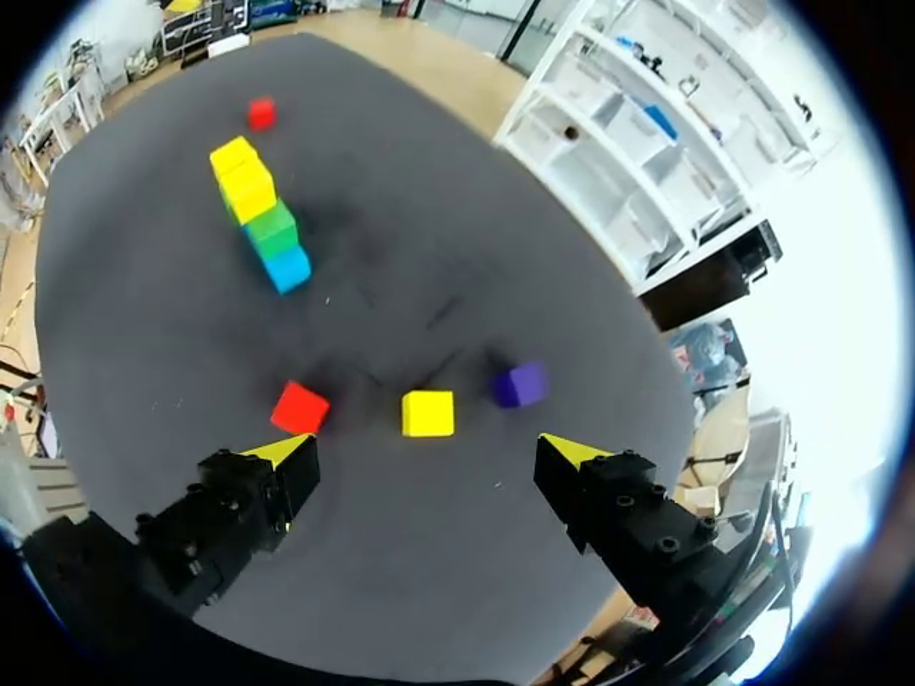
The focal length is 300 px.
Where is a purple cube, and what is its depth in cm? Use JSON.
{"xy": [519, 386], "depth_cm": 22.8}
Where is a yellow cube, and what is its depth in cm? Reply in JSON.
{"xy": [426, 410], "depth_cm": 20.2}
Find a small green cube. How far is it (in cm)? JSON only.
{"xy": [272, 229], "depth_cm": 17.8}
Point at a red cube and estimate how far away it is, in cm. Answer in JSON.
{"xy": [300, 413], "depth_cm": 17.6}
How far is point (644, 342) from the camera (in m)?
0.340
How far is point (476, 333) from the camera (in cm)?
26.7
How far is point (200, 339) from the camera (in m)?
0.191
